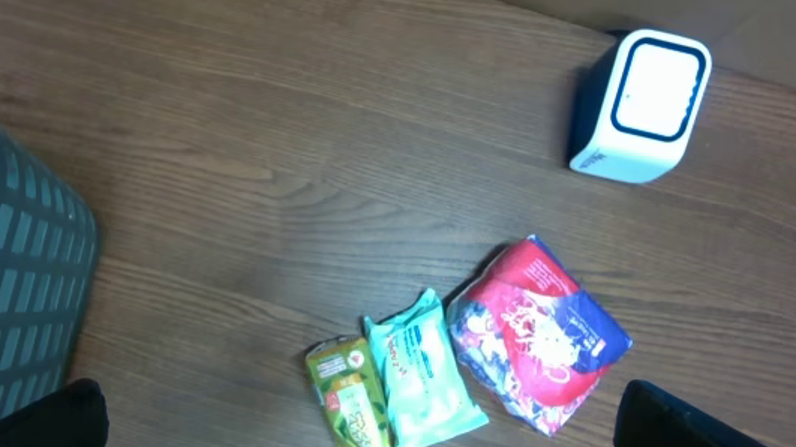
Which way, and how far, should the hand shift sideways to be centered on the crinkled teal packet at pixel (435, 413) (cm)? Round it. right by 7 centimeters
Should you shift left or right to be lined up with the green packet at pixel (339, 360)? left
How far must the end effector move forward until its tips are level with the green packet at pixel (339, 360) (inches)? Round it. 10 inches
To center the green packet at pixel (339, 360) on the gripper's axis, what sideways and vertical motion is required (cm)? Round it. left by 1 centimeter, down by 21 centimeters
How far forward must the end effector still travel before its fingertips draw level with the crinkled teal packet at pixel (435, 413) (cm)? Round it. 25 centimeters
